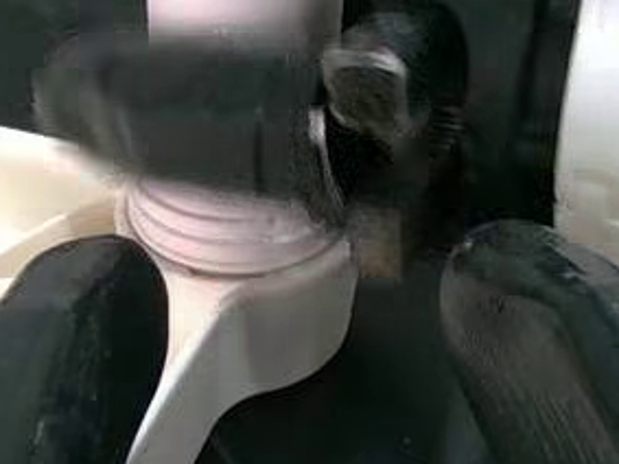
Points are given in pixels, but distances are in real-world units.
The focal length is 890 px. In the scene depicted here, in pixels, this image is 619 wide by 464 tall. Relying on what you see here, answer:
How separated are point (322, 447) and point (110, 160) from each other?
78 mm

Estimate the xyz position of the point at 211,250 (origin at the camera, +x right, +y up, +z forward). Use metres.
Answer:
(-0.018, -0.003, 0.164)

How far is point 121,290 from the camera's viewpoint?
0.279ft

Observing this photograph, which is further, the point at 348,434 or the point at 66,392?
the point at 348,434

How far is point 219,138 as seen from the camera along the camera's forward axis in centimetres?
12.8

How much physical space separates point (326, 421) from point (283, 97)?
91 millimetres

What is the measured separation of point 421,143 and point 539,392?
0.171 ft

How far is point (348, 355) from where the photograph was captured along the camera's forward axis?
205mm

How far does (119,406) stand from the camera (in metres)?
0.077

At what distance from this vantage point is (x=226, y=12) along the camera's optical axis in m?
0.142

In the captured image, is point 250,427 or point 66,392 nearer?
point 66,392

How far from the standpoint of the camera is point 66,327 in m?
0.072

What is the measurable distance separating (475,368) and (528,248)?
14mm

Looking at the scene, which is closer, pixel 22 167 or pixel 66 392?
pixel 66 392

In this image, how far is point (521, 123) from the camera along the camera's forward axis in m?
0.122

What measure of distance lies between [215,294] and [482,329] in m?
0.085

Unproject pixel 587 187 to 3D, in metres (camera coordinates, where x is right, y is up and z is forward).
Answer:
(0.036, 0.006, 0.119)

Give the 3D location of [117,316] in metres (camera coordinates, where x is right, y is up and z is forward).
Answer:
(-0.018, -0.008, 0.081)

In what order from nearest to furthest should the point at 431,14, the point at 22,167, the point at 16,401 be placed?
the point at 16,401, the point at 431,14, the point at 22,167

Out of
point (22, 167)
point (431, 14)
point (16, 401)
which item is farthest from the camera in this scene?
point (22, 167)

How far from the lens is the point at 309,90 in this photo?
0.396 feet

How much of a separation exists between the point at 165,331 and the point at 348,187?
0.038 m

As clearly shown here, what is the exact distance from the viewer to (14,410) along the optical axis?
0.207 feet
